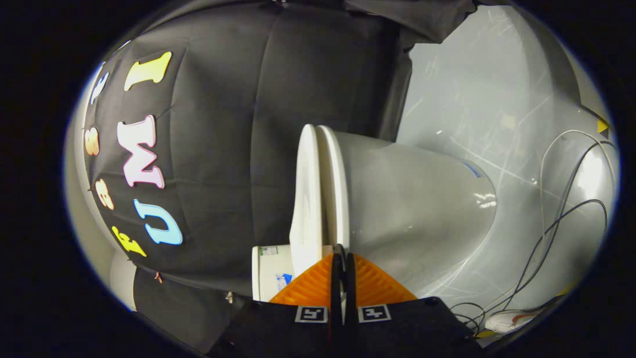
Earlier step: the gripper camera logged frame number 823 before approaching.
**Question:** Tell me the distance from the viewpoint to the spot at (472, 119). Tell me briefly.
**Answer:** The range from the camera to the spot at (472, 119) is 34.3 centimeters.

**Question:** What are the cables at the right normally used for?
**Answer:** Carrying power or signals

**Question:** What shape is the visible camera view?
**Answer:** Rounded, roughly oval

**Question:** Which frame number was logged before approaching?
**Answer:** Frame 823

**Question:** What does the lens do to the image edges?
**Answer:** The wide fisheye lens leaves them curved and dark.

